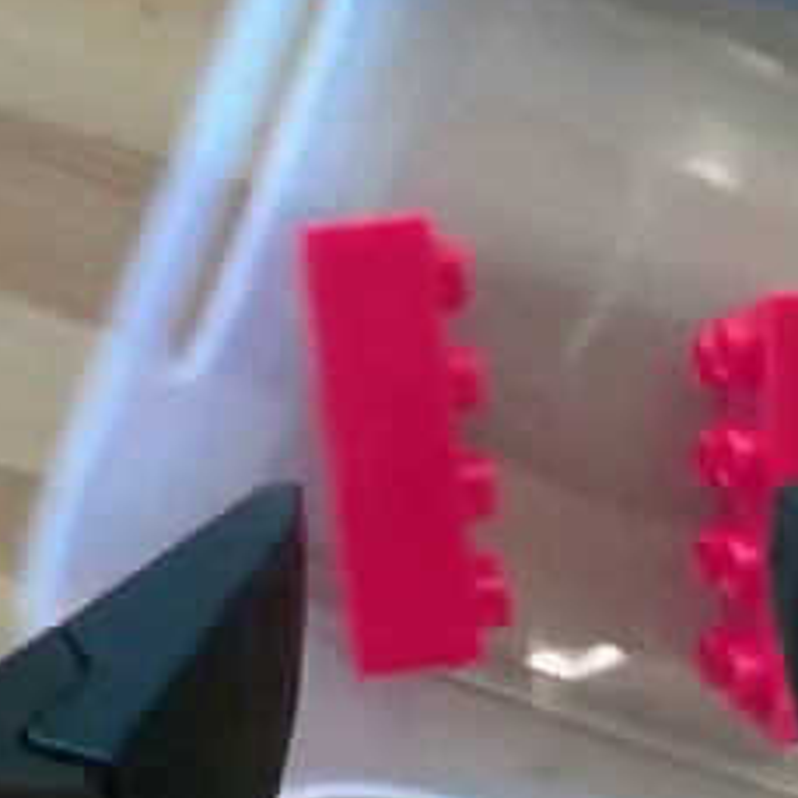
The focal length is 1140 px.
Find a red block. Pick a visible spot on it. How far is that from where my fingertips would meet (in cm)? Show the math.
Where the fingertips would meet: pixel (553, 530), depth ≈ 10.9 cm
Red block: pixel (386, 274), depth ≈ 16.4 cm
Forward = object depth - fingertip depth = 16.4 - 10.9 = 5.5 cm
Right of the fingertips ≈ -1.9 cm
Down from the fingertips ≈ -2.7 cm
Total distance = √(forward² + right² + down²) = √(5.5² + (-1.9)² + (-2.7)²) = 6.4 cm
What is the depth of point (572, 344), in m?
0.201
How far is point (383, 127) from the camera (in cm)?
20.3
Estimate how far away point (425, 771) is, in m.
0.191
